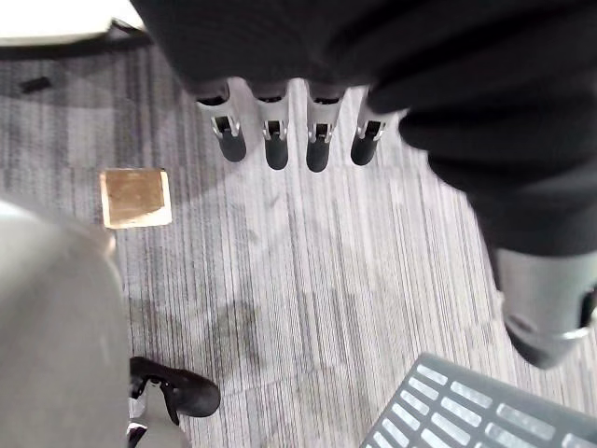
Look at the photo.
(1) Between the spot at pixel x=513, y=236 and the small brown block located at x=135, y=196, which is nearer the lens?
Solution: spot at pixel x=513, y=236
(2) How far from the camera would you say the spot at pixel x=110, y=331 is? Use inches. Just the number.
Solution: 5.9
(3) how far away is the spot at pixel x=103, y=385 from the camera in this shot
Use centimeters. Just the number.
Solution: 13.4
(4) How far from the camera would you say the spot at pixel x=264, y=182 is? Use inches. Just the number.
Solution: 23.1
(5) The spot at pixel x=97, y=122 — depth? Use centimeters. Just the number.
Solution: 50.1
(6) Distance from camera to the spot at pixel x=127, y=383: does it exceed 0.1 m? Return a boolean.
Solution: true
